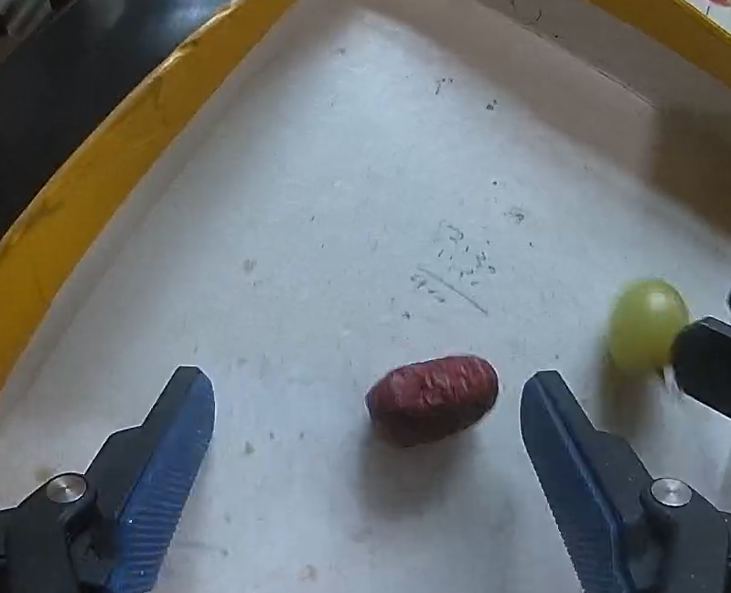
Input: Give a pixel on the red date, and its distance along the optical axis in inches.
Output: column 433, row 400, 4.6in
